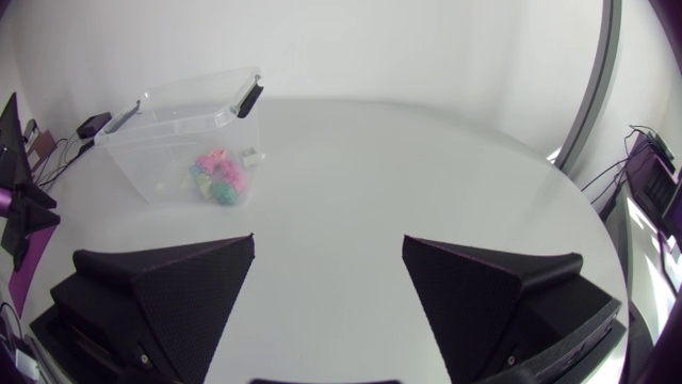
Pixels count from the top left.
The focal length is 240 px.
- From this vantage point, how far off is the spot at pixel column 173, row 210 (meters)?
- 0.374 m.
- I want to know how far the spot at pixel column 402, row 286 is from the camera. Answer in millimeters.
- 277 mm.
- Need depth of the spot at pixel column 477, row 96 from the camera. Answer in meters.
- 0.591 m.
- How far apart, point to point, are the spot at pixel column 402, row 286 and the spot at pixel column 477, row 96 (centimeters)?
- 60.0 cm.
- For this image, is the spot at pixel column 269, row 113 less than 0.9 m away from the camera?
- Yep.
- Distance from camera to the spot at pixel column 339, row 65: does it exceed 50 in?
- Nope.
